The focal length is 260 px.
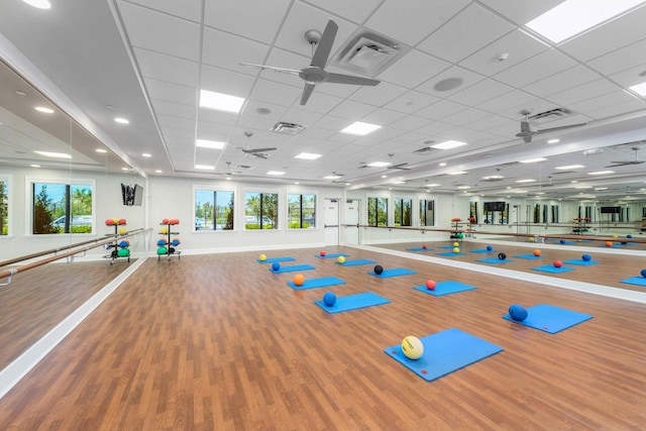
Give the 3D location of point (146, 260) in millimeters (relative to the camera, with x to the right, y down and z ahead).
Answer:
(-5562, 1434, 8328)

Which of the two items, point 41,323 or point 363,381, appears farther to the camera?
point 41,323

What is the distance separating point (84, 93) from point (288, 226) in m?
8.90

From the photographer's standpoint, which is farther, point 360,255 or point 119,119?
point 360,255

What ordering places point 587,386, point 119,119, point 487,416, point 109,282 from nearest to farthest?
1. point 487,416
2. point 587,386
3. point 119,119
4. point 109,282

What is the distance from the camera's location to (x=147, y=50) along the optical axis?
8.71ft

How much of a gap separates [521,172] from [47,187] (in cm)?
1186

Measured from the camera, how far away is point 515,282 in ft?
18.4

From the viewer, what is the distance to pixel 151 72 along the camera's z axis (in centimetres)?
305

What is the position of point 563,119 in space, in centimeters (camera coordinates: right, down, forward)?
(409, -163, 448)

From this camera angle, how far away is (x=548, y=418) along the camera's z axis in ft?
5.87

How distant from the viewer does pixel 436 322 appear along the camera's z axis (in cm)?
349

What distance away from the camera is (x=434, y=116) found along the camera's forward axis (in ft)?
14.6

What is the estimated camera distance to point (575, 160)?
24.1ft

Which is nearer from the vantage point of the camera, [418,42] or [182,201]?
[418,42]

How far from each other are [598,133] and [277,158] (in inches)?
277

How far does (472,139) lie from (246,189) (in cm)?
833

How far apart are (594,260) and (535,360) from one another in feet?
25.1

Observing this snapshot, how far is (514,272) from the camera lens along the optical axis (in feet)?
19.9

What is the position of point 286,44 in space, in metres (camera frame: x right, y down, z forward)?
(-0.37, -1.70, 2.63)

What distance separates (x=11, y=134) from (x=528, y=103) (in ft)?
20.6

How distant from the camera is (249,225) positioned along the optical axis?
36.5 feet

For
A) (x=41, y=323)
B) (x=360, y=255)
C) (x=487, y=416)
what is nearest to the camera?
(x=487, y=416)
